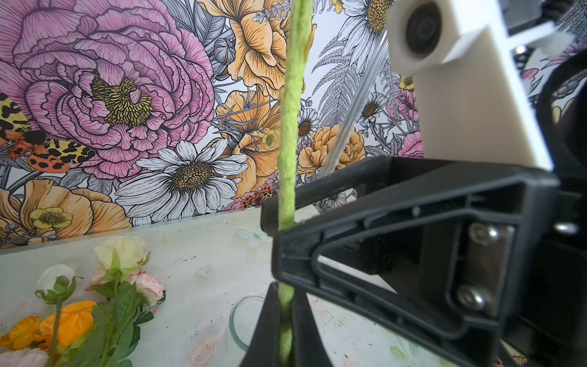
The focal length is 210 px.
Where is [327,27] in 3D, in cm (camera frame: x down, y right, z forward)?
(-39.6, 11.7, 58.6)

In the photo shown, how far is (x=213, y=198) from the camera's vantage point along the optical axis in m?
0.662

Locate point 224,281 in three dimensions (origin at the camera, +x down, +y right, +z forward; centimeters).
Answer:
(23.8, -14.9, 49.9)

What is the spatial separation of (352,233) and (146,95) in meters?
0.505

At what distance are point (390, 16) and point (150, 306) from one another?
505 millimetres

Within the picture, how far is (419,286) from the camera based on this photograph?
3.23 inches

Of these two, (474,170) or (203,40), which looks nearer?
(474,170)

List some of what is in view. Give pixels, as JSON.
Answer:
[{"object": "green stem", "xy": [287, 143]}]

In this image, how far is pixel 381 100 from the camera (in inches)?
29.56

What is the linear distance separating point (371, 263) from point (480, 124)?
0.085 metres

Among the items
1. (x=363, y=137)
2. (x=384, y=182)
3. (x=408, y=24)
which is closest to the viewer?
(x=408, y=24)

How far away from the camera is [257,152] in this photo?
673mm

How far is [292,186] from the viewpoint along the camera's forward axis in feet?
0.263

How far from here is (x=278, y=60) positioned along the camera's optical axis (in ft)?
1.817

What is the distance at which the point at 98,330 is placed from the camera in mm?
324

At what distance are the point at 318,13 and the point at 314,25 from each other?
0.027 meters

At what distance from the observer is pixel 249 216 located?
722 mm

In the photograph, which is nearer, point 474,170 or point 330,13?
point 474,170
